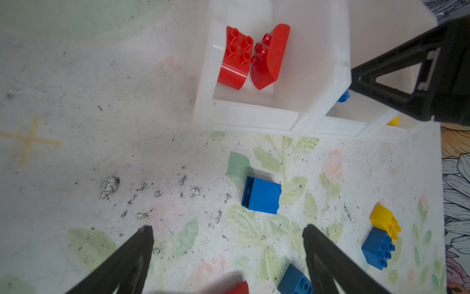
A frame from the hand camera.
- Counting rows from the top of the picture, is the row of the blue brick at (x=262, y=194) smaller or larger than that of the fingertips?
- Smaller
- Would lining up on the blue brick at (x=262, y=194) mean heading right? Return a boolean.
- True
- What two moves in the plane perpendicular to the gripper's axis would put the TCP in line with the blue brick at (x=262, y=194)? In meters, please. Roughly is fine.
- Right: 0.03 meters, then down: 0.04 meters
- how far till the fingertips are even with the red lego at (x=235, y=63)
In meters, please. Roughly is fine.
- 0.12 meters
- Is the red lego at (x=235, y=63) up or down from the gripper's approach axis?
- Up
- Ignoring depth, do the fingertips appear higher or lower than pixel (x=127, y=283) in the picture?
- Higher
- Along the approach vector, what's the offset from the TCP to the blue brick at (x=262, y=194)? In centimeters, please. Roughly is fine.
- 7 centimeters
